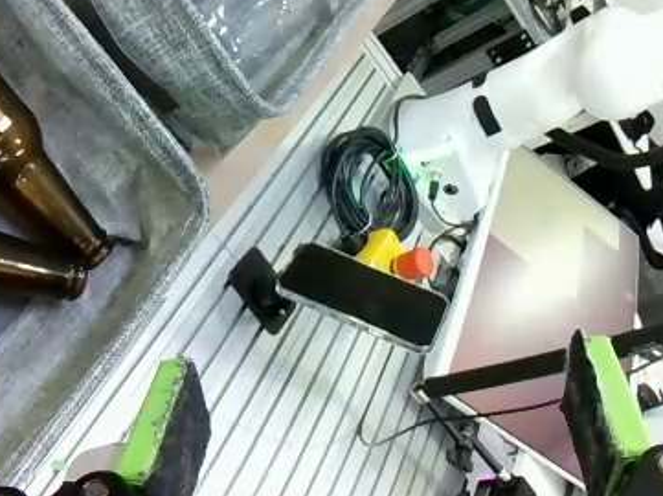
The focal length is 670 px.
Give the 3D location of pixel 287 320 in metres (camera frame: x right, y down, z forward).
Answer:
(-0.046, 0.078, 0.712)

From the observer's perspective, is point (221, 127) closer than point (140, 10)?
No

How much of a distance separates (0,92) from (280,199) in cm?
45.3

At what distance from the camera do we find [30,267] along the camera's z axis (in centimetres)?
33.4

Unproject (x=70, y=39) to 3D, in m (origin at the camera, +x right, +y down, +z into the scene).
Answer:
(-0.149, -0.118, 0.347)

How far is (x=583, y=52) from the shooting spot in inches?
30.64

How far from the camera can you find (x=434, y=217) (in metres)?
0.960

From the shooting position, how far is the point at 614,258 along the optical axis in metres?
1.204

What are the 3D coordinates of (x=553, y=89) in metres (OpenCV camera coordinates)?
(0.295, -0.202, 0.826)

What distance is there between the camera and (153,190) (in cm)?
40.7

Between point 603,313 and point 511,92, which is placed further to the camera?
point 603,313

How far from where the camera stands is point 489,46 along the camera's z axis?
210.9 centimetres

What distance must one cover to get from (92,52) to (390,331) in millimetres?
377

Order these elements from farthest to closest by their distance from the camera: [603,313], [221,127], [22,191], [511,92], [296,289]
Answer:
1. [603,313]
2. [511,92]
3. [296,289]
4. [221,127]
5. [22,191]

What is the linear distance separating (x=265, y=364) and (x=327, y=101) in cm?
38.0

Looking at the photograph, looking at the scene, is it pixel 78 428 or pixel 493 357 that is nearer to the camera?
pixel 78 428

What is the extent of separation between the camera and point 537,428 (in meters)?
0.856

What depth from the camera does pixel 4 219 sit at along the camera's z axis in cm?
36.1

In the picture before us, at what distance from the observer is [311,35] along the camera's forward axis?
1.783 feet

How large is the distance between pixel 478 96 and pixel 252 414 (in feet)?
1.701

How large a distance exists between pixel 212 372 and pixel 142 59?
0.329 metres

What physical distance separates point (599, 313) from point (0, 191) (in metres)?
0.986

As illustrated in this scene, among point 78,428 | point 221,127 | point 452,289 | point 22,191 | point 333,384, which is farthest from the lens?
point 452,289
